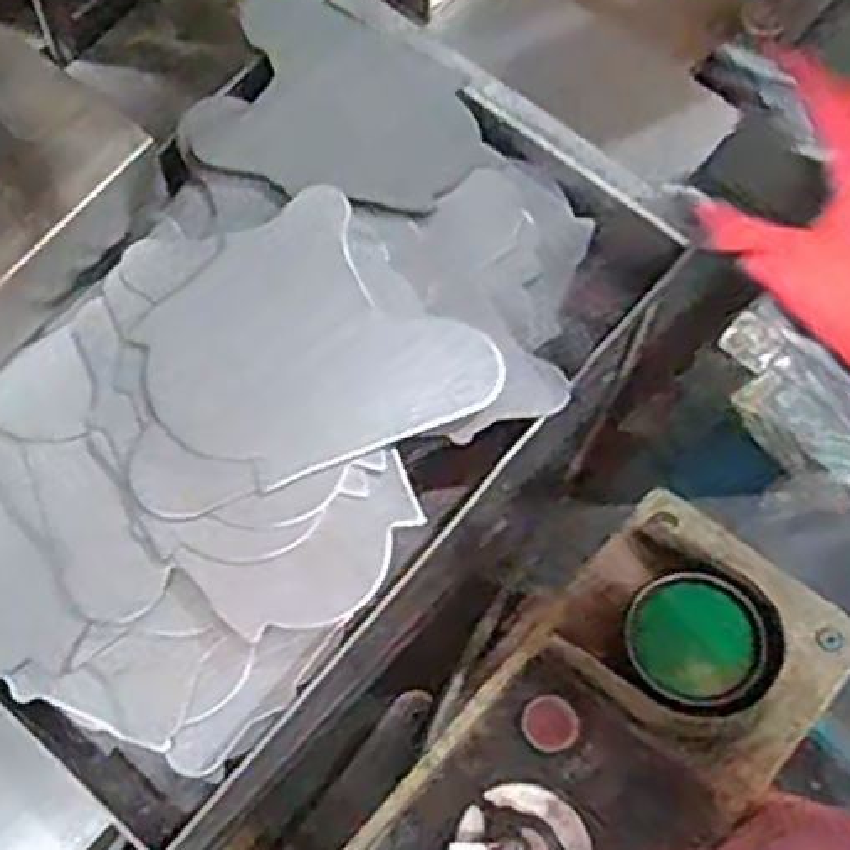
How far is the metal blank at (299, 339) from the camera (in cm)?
50.0
